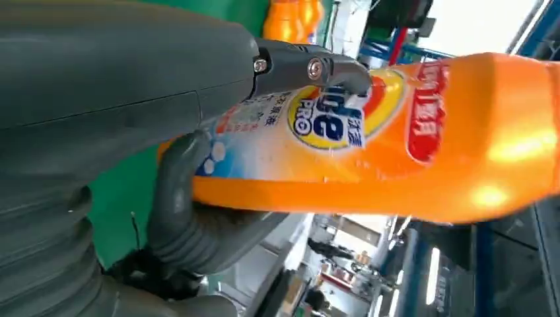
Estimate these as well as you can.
(1) does the camera sit more than 700 mm from the spot at pixel (404, 14)
True or false?
Solution: True
(2) closer one? the spot at pixel (310, 18) / the spot at pixel (333, 44)
Solution: The spot at pixel (310, 18)
(3) How far from the spot at pixel (404, 14) is the spot at pixel (310, 18) in mm? No need to be exact.
Solution: Approximately 1362 mm
